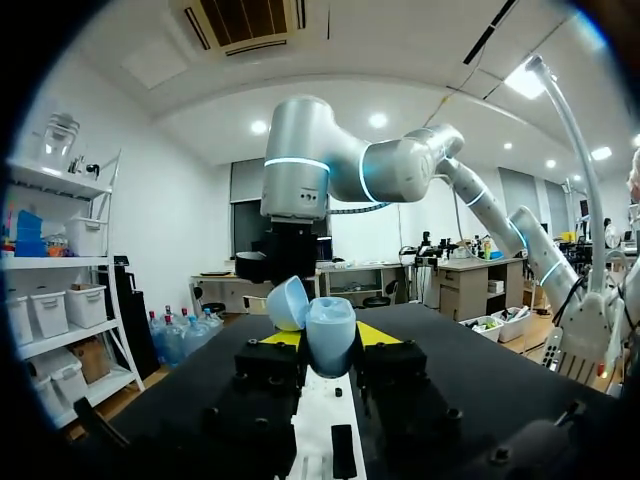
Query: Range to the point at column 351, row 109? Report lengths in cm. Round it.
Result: 196 cm.
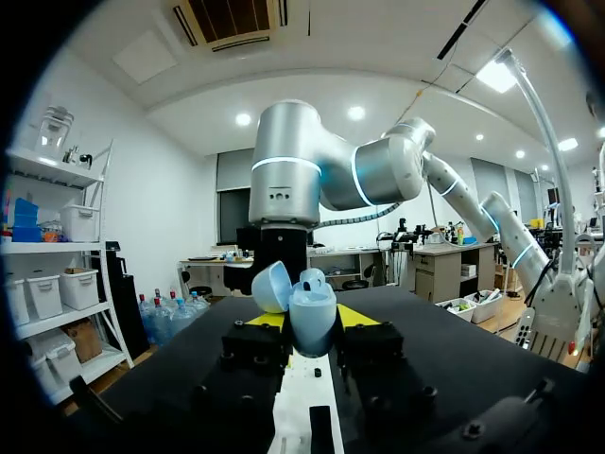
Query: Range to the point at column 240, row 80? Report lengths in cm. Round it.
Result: 142 cm.
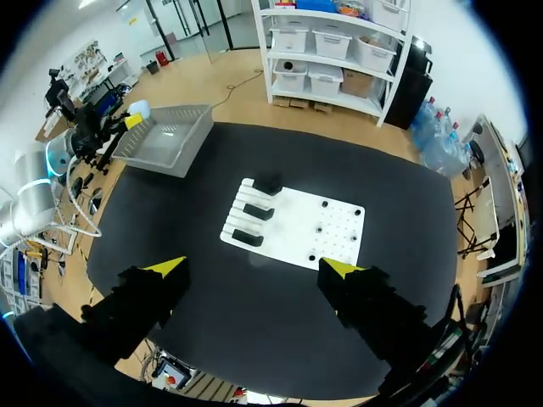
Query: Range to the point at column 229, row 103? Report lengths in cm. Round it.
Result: 174 cm.
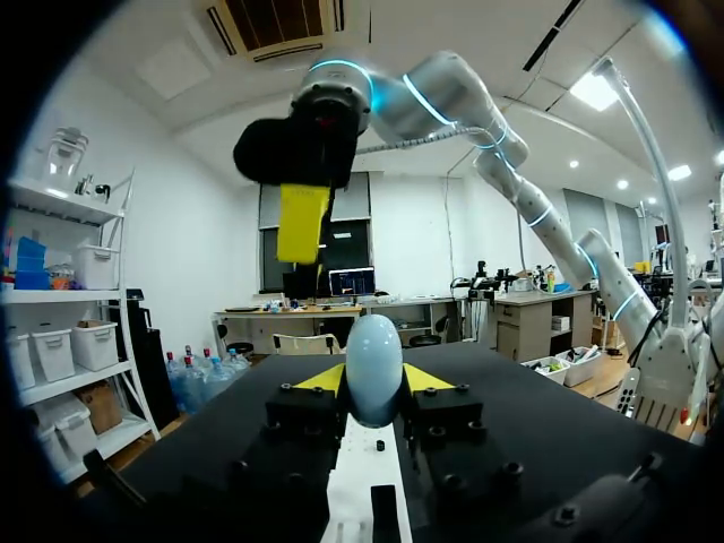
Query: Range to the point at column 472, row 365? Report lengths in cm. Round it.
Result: 51 cm.
